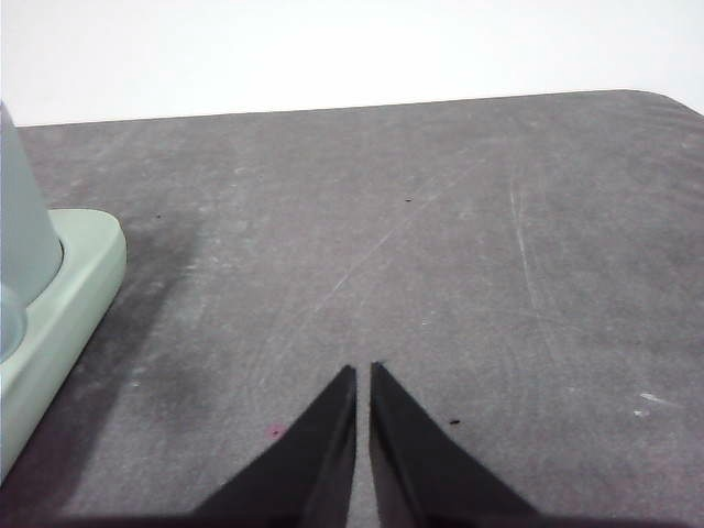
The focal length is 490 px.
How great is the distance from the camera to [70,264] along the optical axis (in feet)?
0.926

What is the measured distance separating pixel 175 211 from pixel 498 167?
1.025 ft

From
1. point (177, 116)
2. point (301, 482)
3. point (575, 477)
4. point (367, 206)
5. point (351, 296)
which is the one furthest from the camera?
point (177, 116)

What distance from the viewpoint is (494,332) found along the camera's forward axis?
0.301m

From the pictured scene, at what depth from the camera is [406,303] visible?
1.075ft

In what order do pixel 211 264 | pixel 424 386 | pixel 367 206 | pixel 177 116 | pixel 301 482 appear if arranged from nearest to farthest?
1. pixel 301 482
2. pixel 424 386
3. pixel 211 264
4. pixel 367 206
5. pixel 177 116

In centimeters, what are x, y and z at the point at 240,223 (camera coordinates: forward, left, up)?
(42.6, 10.3, 3.3)

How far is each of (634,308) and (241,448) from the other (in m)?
0.248

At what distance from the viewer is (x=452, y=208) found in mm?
432

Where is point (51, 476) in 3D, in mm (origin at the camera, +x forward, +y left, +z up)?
(232, 145, -100)

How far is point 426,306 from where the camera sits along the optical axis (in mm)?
323

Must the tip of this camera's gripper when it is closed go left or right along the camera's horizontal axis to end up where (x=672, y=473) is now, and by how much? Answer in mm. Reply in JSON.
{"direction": "right", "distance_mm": 138}

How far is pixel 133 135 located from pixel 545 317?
54.2 cm

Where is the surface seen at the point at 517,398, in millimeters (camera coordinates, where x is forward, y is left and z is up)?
(259, -82, -71)

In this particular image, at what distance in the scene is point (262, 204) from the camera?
45.4 centimetres

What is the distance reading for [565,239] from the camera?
1.258 feet

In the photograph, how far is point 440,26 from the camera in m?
0.635

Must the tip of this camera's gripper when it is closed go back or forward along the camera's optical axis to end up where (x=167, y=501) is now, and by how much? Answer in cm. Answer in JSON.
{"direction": "forward", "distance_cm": 9.7}

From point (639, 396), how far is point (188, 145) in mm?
519

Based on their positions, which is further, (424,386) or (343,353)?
(343,353)

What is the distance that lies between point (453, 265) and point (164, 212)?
0.864ft

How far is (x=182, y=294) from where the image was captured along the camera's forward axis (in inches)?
13.62

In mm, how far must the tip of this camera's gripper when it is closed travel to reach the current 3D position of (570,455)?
156

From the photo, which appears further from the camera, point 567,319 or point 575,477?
point 567,319

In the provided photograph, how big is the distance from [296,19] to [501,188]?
358 mm

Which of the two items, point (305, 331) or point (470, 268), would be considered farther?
point (470, 268)

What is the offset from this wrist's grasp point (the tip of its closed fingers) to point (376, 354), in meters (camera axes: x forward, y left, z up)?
(0.166, -0.008, -0.024)
